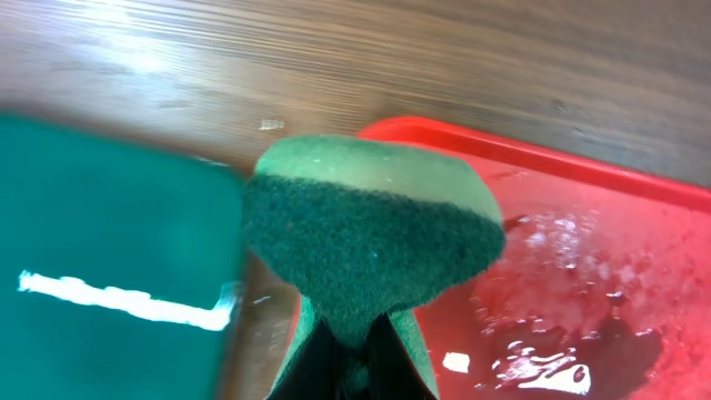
For this image, determine the depth of the spot at pixel [581, 163]. Round it. Tell me briefly. Looks like 22 centimetres.
What's the depth of the spot at pixel [138, 73] in this frame? Round it. Tell me briefly. 20 centimetres.
how about the spot at pixel [162, 119], is it farther than 36 centimetres from the camera No.
At what distance from the camera does the spot at pixel [210, 68] appear? Round it. Tell me briefly. Roughly 21 centimetres from the viewpoint.
Could you check if the spot at pixel [351, 70] is closer to the camera than 11 centimetres? No.
Give me the depth of the spot at pixel [356, 77]. Round it. Tell me briefly. Roughly 21 centimetres.
For this image, determine the depth of the spot at pixel [66, 260]. Round it. Tell me briefly. 22 centimetres.
